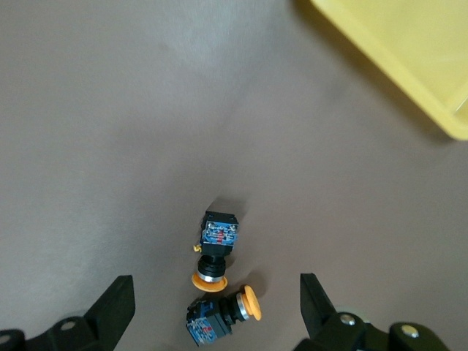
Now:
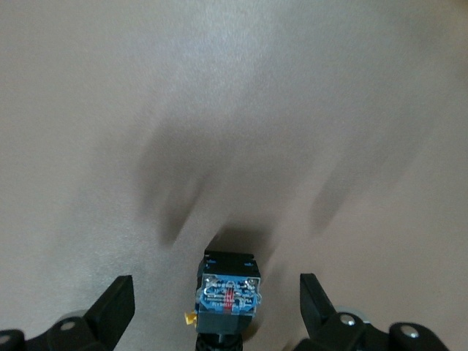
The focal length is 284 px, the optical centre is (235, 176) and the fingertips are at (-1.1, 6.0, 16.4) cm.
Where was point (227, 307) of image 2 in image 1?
[219, 240]
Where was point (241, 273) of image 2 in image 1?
[228, 222]
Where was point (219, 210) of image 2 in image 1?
[215, 187]
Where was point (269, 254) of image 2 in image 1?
[244, 214]
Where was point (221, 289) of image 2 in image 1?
[216, 230]
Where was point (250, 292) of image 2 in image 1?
[232, 233]
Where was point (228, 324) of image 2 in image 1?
[219, 250]
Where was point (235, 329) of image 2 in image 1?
[223, 253]
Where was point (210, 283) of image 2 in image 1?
[211, 226]
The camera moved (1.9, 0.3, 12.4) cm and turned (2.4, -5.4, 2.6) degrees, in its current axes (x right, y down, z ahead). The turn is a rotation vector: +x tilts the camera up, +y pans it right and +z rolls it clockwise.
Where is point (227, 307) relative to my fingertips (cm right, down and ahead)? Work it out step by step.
Same point in image 1: (219, 240)
Lens distortion: small
Without the rotation = (219, 240) rotated by (-2.4, 5.4, -2.6) degrees = (249, 253)
Parallax in y = 253 - 307 = -54 px
Pixels from centre = 253 - 176 = 77 px
Depth = (focal length * move down - pixels from centre * move ahead) / parallax = (284 * 0.3 - 77 * 12.4) / (-54) = (85.2 - 954.8) / (-54) = -869.6 / (-54) = 16.1 cm
Right of the camera = (x - centre x) * depth / focal length = (227 - 235) * 16.1 / 284 = -0.5 cm
Down from the camera = (y - centre y) * depth / focal length = (307 - 176) * 16.1 / 284 = 7.4 cm
Offset = (right, down, depth) - fingertips = (-0.5, 7.4, 16.1) - (-1.1, 6.0, 16.4) = (0.6, 1.4, -0.3) cm
Would the fingertips close on that exact spot? maybe
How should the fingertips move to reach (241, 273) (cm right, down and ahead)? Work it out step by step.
Same point in image 1: (228, 222)
Lens distortion: small
Without the rotation = (228, 222) rotated by (-2.4, 5.4, -2.6) degrees = (257, 234)
Parallax in y = 234 - 273 = -39 px
Pixels from centre = 234 - 176 = 58 px
Depth = (focal length * move down - pixels from centre * move ahead) / parallax = (284 * 0.3 - 58 * 12.4) / (-39) = (85.2 - 719.2) / (-39) = -634 / (-39) = 16.3 cm
Right of the camera = (x - centre x) * depth / focal length = (241 - 235) * 16.3 / 284 = 0.3 cm
Down from the camera = (y - centre y) * depth / focal length = (273 - 176) * 16.3 / 284 = 5.6 cm
Offset = (right, down, depth) - fingertips = (0.3, 5.6, 16.3) - (-1.1, 6.0, 16.4) = (1.4, -0.4, -0.1) cm
Would the fingertips close on that exact spot? yes
